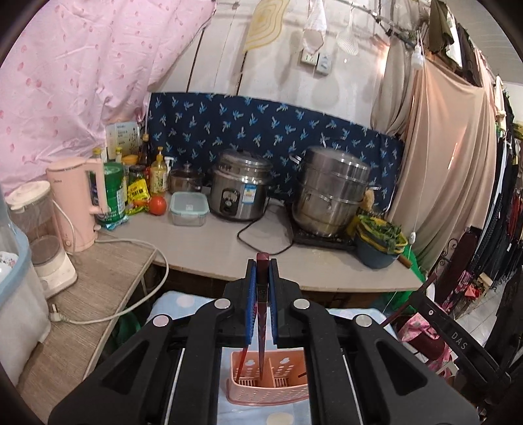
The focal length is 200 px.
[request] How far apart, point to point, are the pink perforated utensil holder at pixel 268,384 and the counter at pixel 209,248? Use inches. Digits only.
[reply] 18.2
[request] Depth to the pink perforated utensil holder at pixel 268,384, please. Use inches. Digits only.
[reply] 9.0
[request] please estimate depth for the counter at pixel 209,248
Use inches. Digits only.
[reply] 24.6
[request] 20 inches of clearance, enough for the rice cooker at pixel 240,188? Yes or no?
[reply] Yes.
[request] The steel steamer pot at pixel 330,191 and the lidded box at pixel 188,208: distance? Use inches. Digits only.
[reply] 20.1
